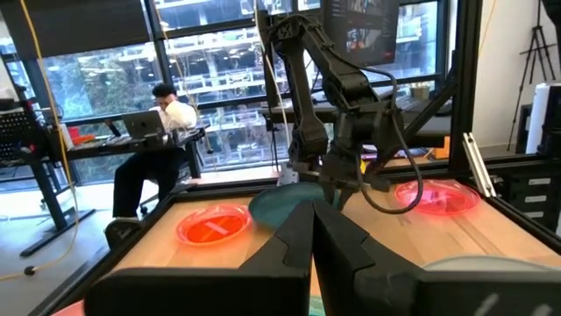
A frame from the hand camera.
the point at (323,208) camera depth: 9.5 centimeters
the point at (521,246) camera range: 43.1 centimeters
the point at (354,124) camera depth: 49.4 centimeters
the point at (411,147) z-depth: 94.0 centimeters
